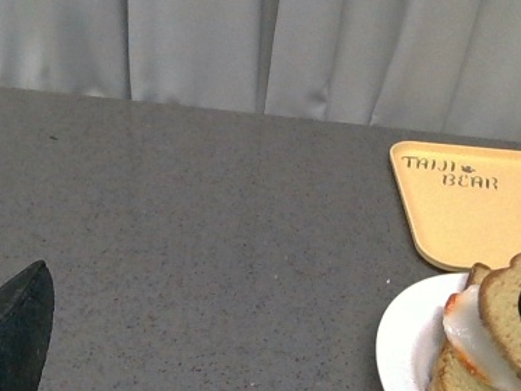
**Forward gap along the approach axis between gripper tips and the plate @ (409, 331) in centimeters?**
22.6 cm.

**left or right of the jaws: the plate @ (409, 331)**
Right.

**Gripper-frame vertical error to the plate @ (409, 331) in centimeters?**
Down 24.1 cm.

